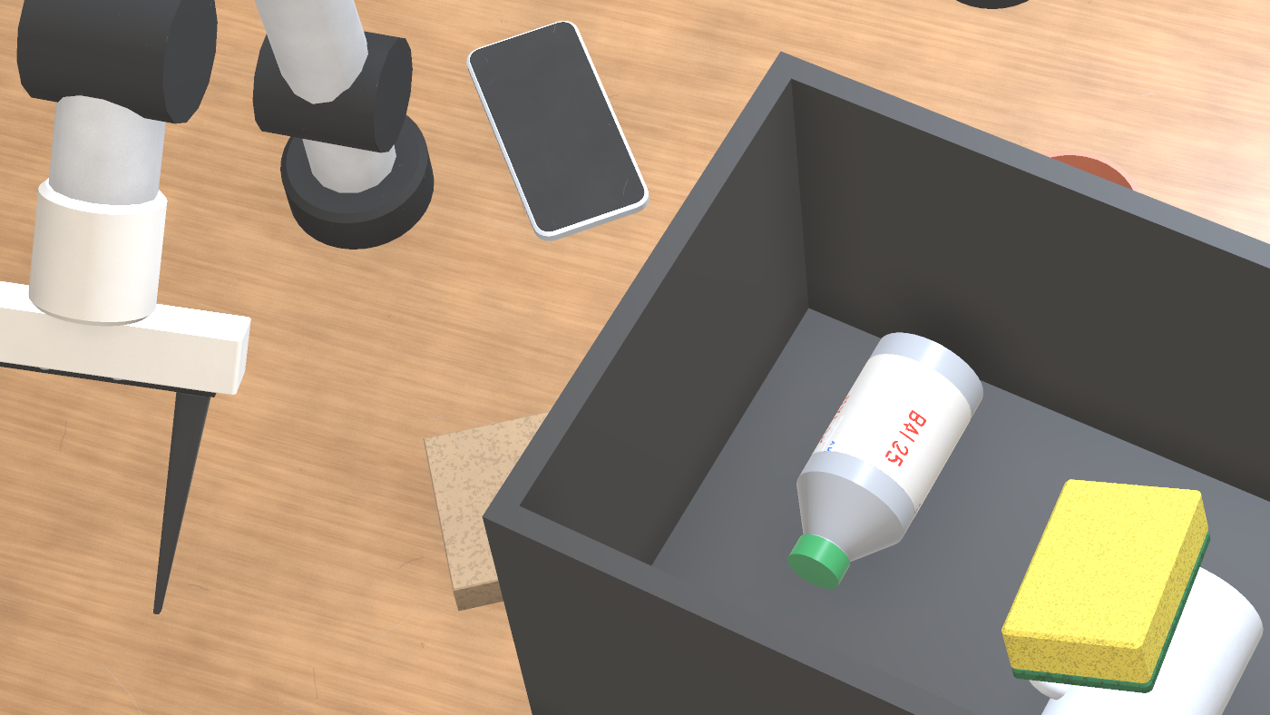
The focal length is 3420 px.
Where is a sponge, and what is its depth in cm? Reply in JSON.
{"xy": [1107, 585], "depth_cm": 165.5}
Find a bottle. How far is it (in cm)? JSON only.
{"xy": [881, 455], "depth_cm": 178.5}
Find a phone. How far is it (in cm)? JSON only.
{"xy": [557, 131], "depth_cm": 198.0}
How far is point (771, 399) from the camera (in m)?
1.880
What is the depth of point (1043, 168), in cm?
168.4
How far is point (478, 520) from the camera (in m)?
1.831
